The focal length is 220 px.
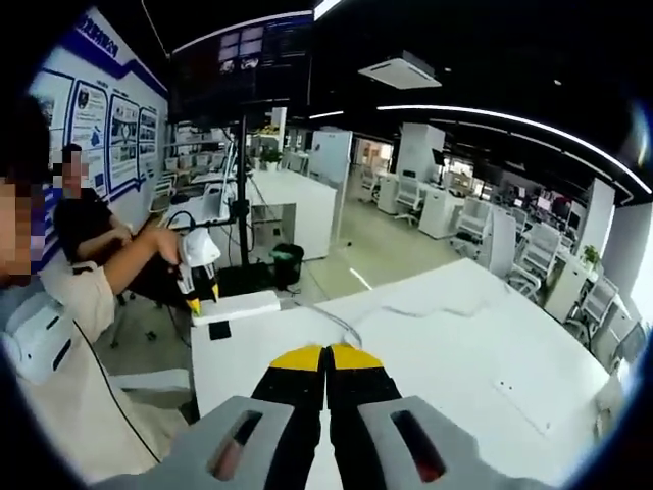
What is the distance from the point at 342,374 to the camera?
7.6cm

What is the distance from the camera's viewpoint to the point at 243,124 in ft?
2.15

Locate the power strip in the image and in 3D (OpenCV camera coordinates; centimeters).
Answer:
[240,306], at (-20.9, 14.3, 48.3)

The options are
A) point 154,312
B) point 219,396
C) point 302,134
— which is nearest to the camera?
point 219,396

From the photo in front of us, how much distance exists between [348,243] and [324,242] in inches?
24.01

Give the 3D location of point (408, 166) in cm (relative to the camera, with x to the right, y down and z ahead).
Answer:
(218.2, -215.2, 510.4)

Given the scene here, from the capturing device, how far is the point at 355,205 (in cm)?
455.1

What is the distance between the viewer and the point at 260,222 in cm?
293.8

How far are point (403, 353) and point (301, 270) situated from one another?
172.3 centimetres

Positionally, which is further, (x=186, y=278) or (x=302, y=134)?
(x=302, y=134)

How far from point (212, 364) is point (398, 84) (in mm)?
3868

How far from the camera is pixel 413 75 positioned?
6.765 ft

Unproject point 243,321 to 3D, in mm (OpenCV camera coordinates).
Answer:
(-194, 171, 458)

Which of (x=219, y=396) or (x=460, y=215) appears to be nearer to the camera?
(x=219, y=396)

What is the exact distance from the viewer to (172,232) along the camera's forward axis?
0.38m

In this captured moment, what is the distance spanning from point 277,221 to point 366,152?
10.951 ft

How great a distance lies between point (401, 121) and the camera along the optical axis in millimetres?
4721

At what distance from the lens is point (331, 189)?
6.557ft
